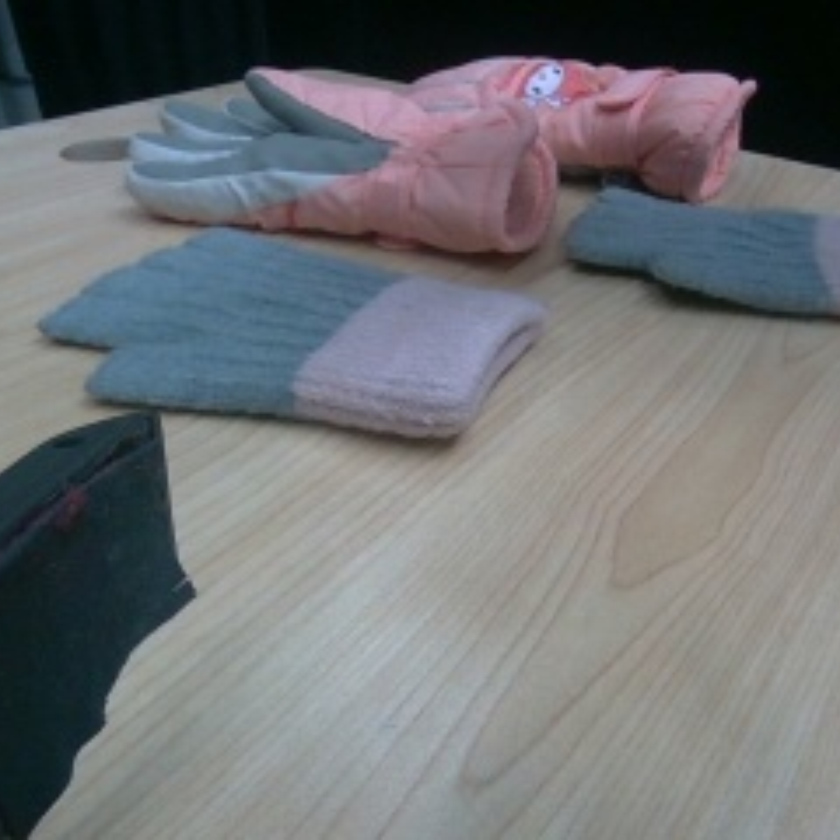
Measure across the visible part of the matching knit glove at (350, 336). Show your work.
Actual size: about 15.6 cm
Endpoints: (67, 303), (519, 356)
Apparent size = sqrt((519 - 67)^2 + (356 - 303)^2) = 455 px
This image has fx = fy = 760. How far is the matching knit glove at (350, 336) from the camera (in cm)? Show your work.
Depth = focal length * actual size / apparent size = 760 * 15.6 / 455 = 26.1 cm
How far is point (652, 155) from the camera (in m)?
0.367
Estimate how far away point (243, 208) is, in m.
0.328
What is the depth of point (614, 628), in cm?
16.4
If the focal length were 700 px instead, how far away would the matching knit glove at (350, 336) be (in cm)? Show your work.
Depth = focal length * actual size / apparent size = 700 * 15.6 / 455 = 24.0 cm
